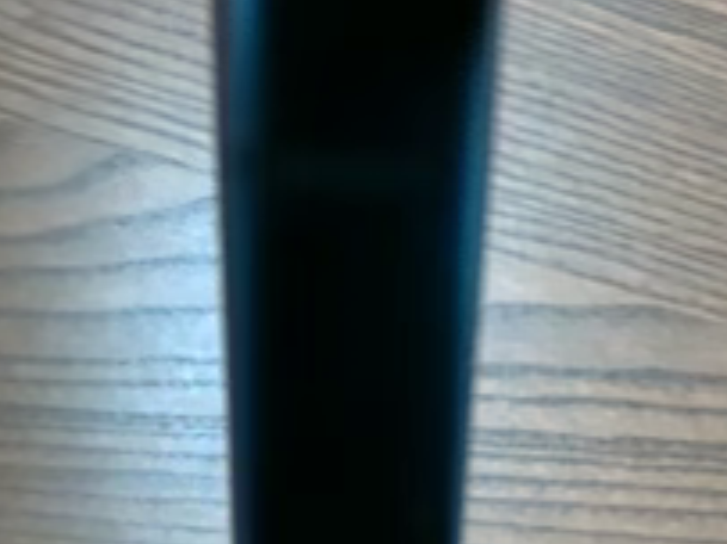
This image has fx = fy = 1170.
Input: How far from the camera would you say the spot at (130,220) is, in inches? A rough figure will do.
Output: Around 12 in
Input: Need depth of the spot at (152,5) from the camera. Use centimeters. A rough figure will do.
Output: Around 32 cm
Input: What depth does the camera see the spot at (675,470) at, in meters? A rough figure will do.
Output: Around 0.35 m
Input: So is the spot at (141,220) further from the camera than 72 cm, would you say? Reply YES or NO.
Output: NO
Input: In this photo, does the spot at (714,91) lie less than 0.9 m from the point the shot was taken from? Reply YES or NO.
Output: YES
